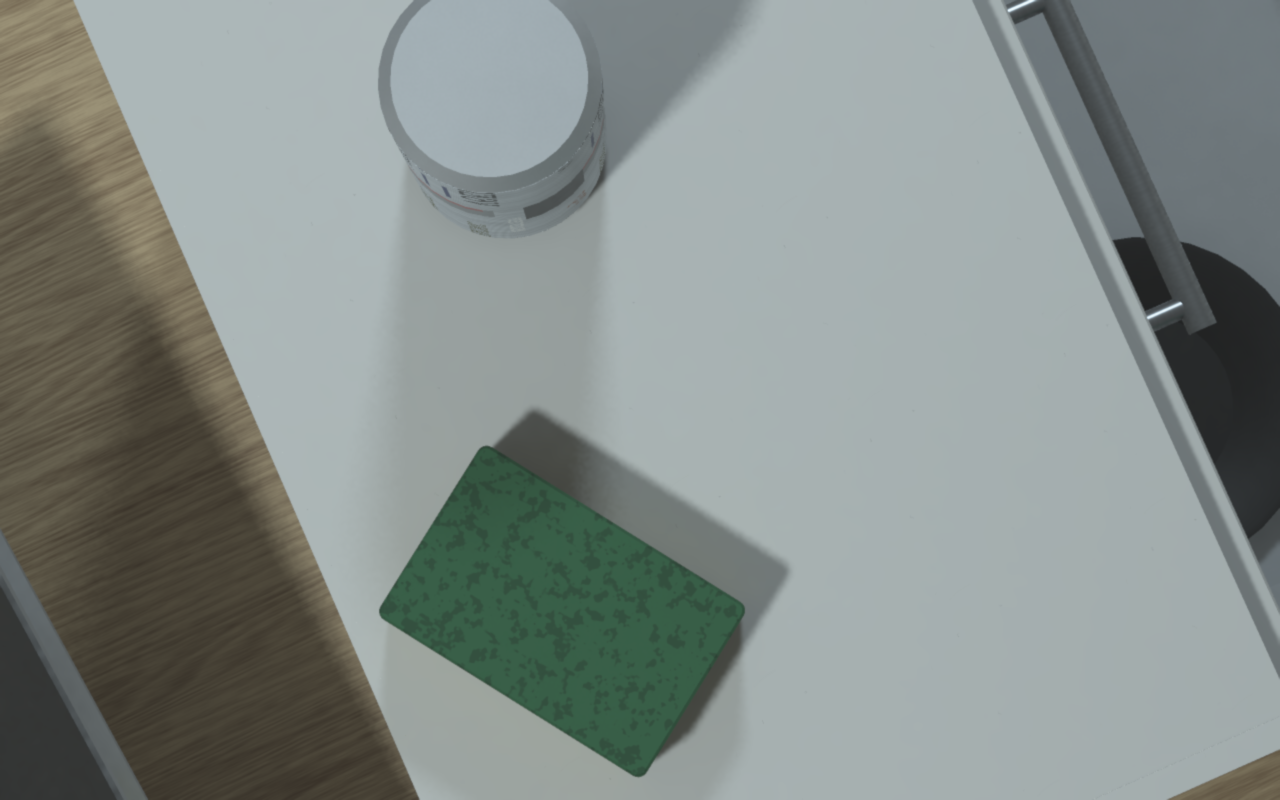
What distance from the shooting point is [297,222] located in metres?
1.009

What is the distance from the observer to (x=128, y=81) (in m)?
1.012

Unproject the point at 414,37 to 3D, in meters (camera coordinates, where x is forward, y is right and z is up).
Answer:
(0.890, -0.066, 0.106)

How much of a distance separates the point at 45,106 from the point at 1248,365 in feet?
1.763

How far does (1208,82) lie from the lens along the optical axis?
4.348ft

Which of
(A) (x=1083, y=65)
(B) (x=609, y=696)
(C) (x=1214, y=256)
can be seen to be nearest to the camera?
(B) (x=609, y=696)

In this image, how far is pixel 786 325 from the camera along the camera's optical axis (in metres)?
1.007

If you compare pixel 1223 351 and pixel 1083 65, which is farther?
pixel 1223 351

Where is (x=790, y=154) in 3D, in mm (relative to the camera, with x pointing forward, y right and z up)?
(1010, 50, 82)

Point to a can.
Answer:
[496, 110]

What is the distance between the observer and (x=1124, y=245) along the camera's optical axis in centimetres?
130.4

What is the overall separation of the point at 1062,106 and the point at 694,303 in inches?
14.61

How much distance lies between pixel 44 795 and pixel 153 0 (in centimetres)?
35.3

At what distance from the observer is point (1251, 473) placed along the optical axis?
1303 mm

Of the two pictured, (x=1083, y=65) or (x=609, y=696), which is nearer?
(x=609, y=696)

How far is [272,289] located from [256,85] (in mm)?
69

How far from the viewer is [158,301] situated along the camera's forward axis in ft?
4.370

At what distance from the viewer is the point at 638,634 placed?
0.962m
